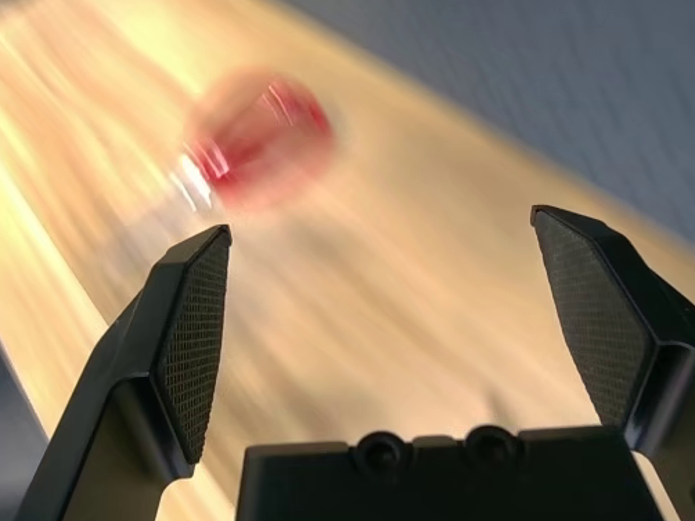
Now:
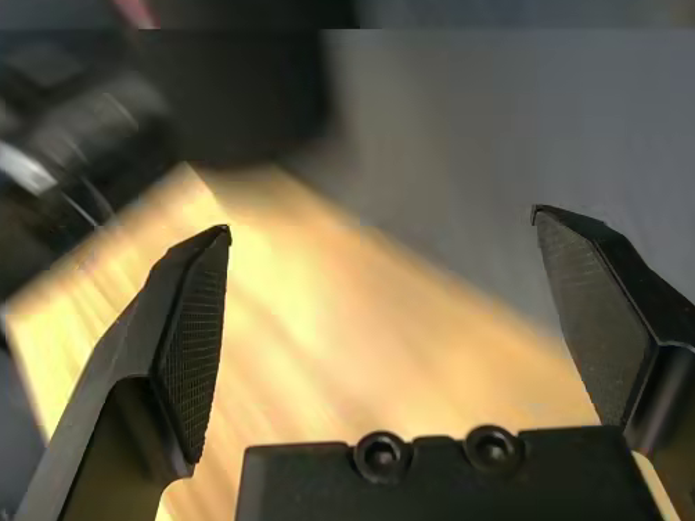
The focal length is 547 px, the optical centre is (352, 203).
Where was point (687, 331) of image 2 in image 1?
on the gripper
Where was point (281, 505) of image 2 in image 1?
on the gripper
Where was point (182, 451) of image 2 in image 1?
on the gripper
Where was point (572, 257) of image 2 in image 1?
on the gripper
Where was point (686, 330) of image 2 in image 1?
on the gripper
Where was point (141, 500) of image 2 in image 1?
on the gripper
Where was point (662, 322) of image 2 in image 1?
on the gripper
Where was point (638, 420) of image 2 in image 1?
on the gripper
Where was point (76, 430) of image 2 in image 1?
on the gripper
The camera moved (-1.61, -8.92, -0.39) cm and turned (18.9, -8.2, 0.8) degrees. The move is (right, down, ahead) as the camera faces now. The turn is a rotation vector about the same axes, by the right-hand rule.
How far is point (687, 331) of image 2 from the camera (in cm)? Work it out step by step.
Match in image 1: it moves with the camera, so can't triangulate
Estimated depth ≈ 7.9 cm
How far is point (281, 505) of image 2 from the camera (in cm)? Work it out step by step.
Match in image 1: it moves with the camera, so can't triangulate
Estimated depth ≈ 6.0 cm
